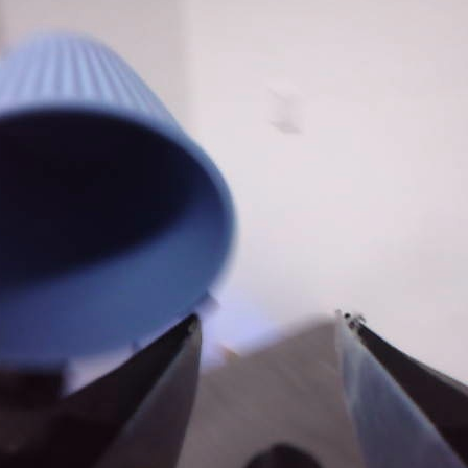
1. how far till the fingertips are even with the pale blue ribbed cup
Something like 5.7 cm.
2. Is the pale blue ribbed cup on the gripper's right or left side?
Hmm, left.
